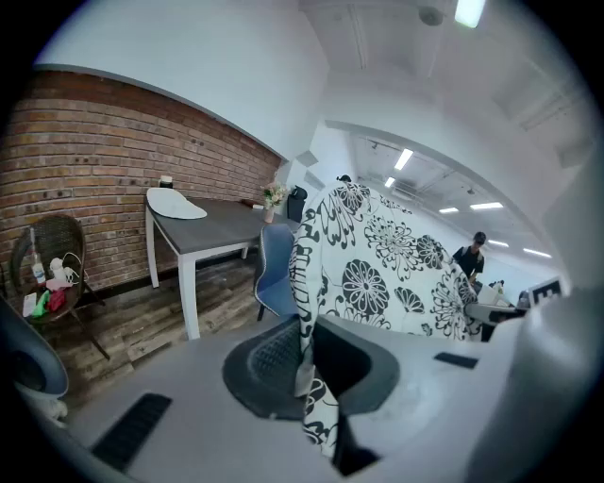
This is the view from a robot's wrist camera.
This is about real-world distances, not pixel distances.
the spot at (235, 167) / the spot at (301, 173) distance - 1.0 meters
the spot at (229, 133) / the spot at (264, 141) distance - 0.3 meters
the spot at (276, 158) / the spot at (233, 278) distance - 1.5 meters
